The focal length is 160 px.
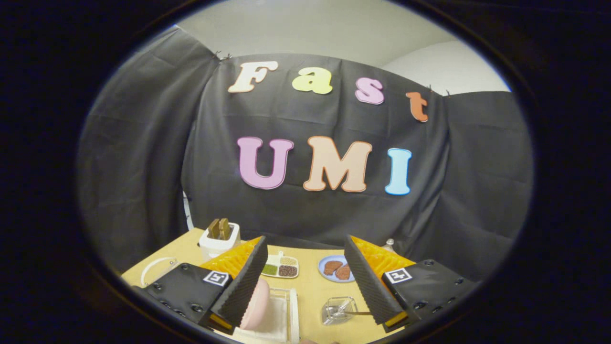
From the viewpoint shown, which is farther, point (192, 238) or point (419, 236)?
point (419, 236)

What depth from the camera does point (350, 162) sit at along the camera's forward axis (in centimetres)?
80.7

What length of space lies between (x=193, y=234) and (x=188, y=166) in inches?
18.25

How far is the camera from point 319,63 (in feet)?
2.352

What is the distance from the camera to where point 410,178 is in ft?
2.658

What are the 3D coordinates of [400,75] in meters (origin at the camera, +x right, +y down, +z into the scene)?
(0.719, -0.919, 0.788)

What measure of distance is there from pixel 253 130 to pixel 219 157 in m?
0.252

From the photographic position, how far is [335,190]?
2.707ft

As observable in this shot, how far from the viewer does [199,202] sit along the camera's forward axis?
784 millimetres

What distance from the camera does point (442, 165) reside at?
2.527 feet

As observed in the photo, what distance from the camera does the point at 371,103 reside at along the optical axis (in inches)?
30.30

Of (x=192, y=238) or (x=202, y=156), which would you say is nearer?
(x=192, y=238)

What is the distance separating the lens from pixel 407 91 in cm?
76.0

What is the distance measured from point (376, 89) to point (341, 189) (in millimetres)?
751

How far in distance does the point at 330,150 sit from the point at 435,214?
88.2cm

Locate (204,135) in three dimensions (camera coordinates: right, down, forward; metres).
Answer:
(-0.591, -0.278, 0.718)

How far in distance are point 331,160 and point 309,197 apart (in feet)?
0.828

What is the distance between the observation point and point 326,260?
24.12 inches

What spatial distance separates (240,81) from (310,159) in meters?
0.690

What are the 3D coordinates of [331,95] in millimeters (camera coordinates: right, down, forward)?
(129, -525, 754)
